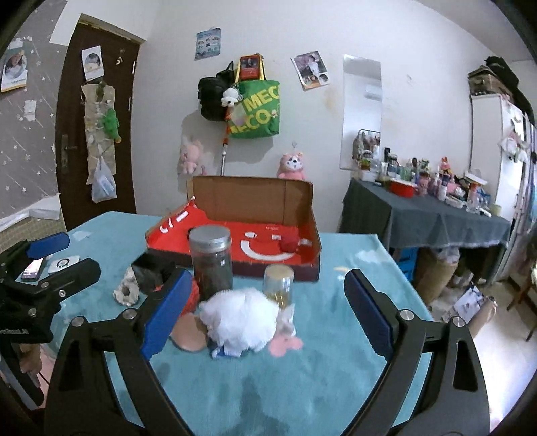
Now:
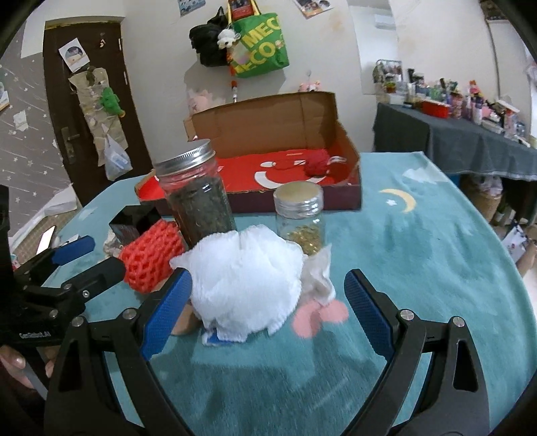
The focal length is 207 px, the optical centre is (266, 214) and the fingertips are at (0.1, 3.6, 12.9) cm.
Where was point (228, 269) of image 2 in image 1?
[239, 312]
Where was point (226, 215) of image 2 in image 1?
[230, 278]
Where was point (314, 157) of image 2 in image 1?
[288, 236]
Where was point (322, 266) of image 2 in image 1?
[288, 315]
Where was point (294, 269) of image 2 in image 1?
[273, 316]
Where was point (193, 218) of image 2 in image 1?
[210, 278]
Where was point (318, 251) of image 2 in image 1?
[286, 307]
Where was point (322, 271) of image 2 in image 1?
[288, 319]
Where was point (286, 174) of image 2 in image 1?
[265, 246]
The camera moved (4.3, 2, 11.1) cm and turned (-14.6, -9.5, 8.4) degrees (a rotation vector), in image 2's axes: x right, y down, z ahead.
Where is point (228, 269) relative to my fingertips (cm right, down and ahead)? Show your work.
Match in image 1: (239, 312)
Lens distortion: small
With the camera's turn undone = (239, 312) rotated by (14.6, 9.5, -8.4) degrees = (284, 253)
Parallax in x = 284 − 228 = 56 px
Pixels from centre = 284 − 266 = 18 px
Depth = (focal length × move right − pixels from centre × move ahead) ÷ parallax = (207 × 4.3 − 18 × 11.1) ÷ 56 = (890.1 − 199.8) ÷ 56 = 690.3 ÷ 56 = 12.3 cm
Right of the camera = (x − centre x) × depth ÷ focal length = (228 − 266) × 12.3 ÷ 207 = -2.3 cm
Down from the camera = (y − centre y) × depth ÷ focal length = (269 − 214) × 12.3 ÷ 207 = 3.3 cm
Offset = (right, down, depth) − fingertips = (-2.3, 3.3, 12.3) − (0.1, 3.6, 12.9) = (-2.4, -0.3, -0.6) cm
If I closed now, would that point be between the fingertips? maybe
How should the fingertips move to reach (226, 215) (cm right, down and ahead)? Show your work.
Match in image 1: (230, 278)
Lens distortion: small
With the camera's turn undone = (230, 278) rotated by (14.6, 9.5, -8.4) degrees = (271, 225)
Parallax in x = 271 − 226 = 45 px
Pixels from centre = 271 − 266 = 5 px
Depth = (focal length × move right − pixels from centre × move ahead) ÷ parallax = (207 × 4.3 − 5 × 11.1) ÷ 45 = (890.1 − 55.5) ÷ 45 = 834.6 ÷ 45 = 18.5 cm
Right of the camera = (x − centre x) × depth ÷ focal length = (226 − 266) × 18.5 ÷ 207 = -3.6 cm
Down from the camera = (y − centre y) × depth ÷ focal length = (215 − 214) × 18.5 ÷ 207 = 0.1 cm
Offset = (right, down, depth) − fingertips = (-3.6, 0.1, 18.5) − (0.1, 3.6, 12.9) = (-3.7, -3.5, 5.6) cm
If I closed now, would that point be between the fingertips? no
